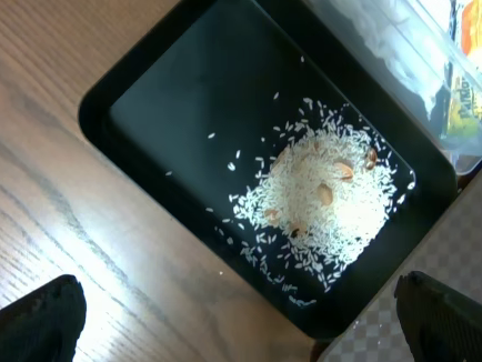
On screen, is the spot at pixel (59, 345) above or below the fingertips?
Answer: below
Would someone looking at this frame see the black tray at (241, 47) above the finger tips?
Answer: yes
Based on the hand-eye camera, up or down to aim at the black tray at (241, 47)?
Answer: up
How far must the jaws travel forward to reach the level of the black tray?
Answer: 9.9 inches
